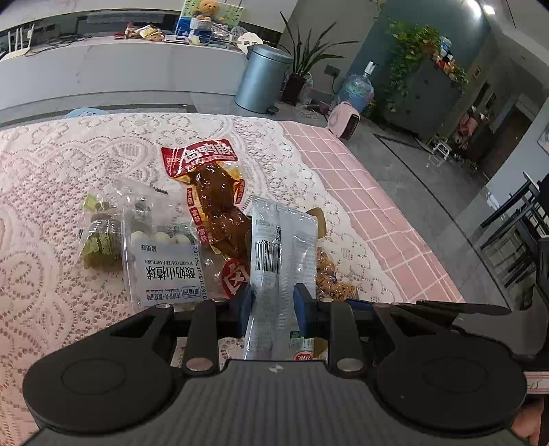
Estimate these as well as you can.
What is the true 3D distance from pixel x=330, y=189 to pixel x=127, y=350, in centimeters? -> roughly 33.2 cm
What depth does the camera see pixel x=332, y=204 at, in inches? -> Estimated at 13.0 in.
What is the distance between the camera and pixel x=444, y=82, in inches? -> Maybe 82.1 in.
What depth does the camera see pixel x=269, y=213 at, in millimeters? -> It's roughly 172 mm from the lens.
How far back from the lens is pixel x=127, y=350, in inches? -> Around 2.3 in.
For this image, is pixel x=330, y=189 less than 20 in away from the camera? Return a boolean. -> True
